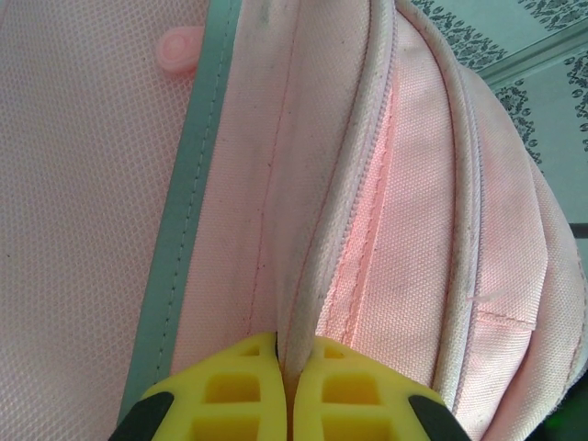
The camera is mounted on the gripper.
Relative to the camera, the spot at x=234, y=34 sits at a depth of 4.5 inches.
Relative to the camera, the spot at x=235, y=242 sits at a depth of 4.2 inches.
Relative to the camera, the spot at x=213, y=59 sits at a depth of 4.5 inches.
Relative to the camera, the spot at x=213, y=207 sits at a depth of 4.3 inches.
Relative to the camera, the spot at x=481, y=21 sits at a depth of 21.7 inches.
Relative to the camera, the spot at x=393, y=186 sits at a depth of 4.1 inches.
